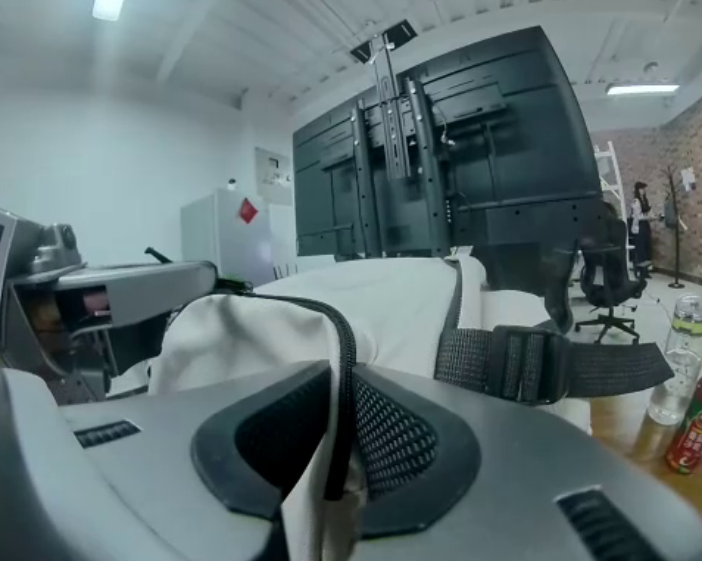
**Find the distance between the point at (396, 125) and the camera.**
24.5 inches

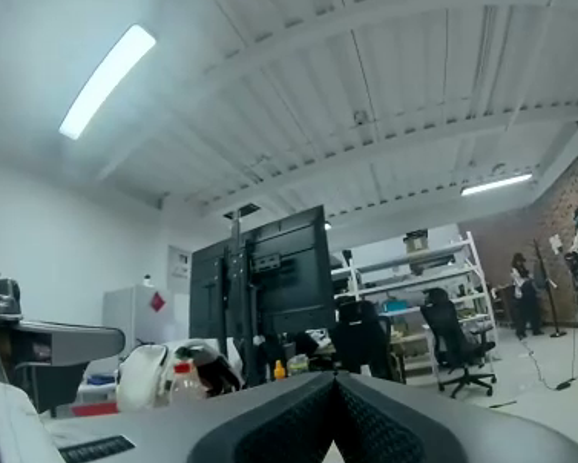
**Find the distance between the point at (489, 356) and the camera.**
90.0 inches

